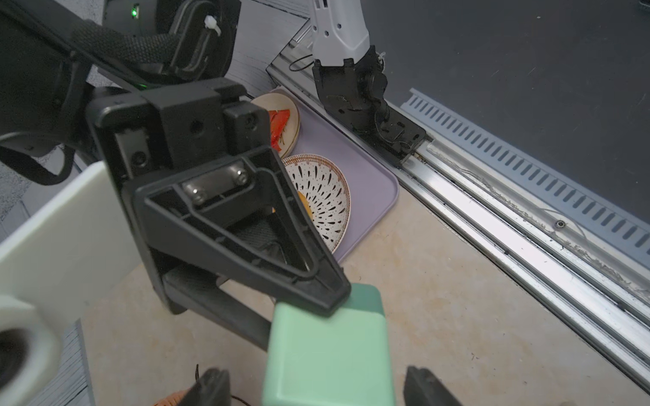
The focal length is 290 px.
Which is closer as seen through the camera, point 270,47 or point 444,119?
point 444,119

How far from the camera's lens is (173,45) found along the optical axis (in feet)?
0.548

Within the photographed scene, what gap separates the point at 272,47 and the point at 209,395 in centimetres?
72.0

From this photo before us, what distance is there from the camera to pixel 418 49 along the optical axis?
0.519m

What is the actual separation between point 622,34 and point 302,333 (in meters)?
0.564

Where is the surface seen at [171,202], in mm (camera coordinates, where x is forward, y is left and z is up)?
(103, 57, 0)

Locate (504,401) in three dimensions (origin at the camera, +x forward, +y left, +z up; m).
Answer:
(0.325, -0.196, -0.205)

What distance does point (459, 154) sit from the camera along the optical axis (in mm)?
433

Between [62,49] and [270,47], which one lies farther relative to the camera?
[270,47]

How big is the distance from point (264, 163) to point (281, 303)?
60mm

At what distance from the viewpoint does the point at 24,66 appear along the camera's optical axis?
12.6cm

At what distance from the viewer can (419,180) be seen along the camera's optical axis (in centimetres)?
44.3

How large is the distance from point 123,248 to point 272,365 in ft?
0.261

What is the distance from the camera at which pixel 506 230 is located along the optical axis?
1.246 ft

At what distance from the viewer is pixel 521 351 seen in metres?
0.335

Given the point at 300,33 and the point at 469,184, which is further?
the point at 300,33

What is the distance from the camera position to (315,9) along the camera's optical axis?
0.339 m

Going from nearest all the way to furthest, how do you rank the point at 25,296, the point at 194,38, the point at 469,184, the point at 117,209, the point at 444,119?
the point at 25,296 → the point at 117,209 → the point at 194,38 → the point at 469,184 → the point at 444,119

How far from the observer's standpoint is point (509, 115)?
1.399 feet

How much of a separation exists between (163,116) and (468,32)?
54.0 cm

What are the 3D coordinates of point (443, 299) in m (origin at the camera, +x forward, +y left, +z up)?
(0.379, -0.151, -0.117)

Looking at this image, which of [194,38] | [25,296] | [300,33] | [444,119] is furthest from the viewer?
[300,33]

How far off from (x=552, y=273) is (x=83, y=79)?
1.510 feet
